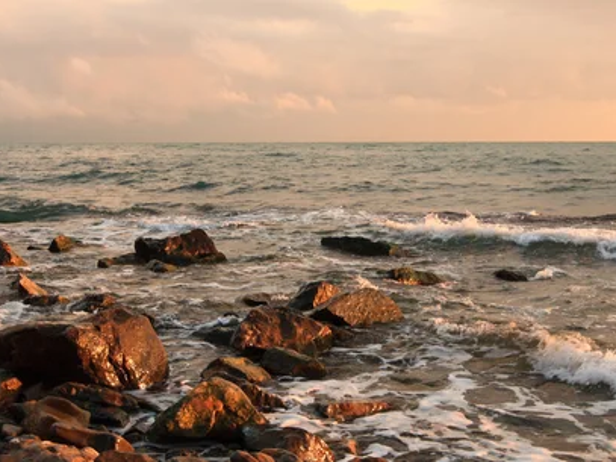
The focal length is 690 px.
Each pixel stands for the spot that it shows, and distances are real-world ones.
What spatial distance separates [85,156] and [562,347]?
246ft

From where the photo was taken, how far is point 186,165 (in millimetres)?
56063

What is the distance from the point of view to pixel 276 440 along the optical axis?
217 inches

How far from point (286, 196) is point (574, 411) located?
83.4ft

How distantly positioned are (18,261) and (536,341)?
10.7 m

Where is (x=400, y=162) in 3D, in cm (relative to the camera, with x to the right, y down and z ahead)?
(784, -582, 5990)

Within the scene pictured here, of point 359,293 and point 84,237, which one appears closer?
point 359,293

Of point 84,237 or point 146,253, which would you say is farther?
point 84,237

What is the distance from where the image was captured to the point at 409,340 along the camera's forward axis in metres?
9.35

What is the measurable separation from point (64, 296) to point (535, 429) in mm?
7906

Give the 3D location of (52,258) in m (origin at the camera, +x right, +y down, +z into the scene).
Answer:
(-5.93, 0.63, 15.71)

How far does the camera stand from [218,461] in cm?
552

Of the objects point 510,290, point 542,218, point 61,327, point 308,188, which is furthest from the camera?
point 308,188

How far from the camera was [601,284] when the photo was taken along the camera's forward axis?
1338 cm

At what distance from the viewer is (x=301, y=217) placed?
24030 millimetres

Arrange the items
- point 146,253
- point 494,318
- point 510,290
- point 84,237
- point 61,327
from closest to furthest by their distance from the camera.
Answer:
point 61,327 → point 494,318 → point 510,290 → point 146,253 → point 84,237

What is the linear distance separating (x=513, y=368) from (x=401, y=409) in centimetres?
209

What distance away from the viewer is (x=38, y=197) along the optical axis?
31.1 m

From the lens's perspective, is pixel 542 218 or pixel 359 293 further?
pixel 542 218

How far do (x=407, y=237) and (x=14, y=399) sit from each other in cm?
1421

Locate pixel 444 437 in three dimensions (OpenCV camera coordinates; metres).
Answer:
(1.20, 1.82, 6.23)

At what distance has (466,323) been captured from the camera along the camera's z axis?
32.7ft

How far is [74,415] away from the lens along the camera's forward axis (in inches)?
233
